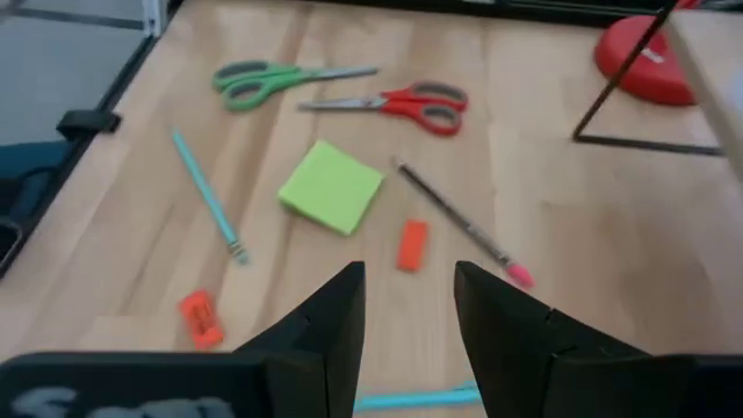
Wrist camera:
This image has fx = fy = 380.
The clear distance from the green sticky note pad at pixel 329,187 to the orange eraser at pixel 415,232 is 0.039 m.
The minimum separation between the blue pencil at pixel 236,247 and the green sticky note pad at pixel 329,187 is 0.049 m.
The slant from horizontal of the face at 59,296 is 0°.
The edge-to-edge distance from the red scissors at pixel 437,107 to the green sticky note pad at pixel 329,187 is 0.064 m.
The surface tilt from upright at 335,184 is 79°.
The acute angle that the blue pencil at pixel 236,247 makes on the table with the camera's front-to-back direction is 36°.
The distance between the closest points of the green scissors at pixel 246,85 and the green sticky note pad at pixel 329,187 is 0.095 m.
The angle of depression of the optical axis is 59°.
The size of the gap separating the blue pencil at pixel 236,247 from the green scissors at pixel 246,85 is 0.058 m.
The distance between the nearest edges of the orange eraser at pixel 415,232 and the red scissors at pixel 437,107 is 0.114 m.
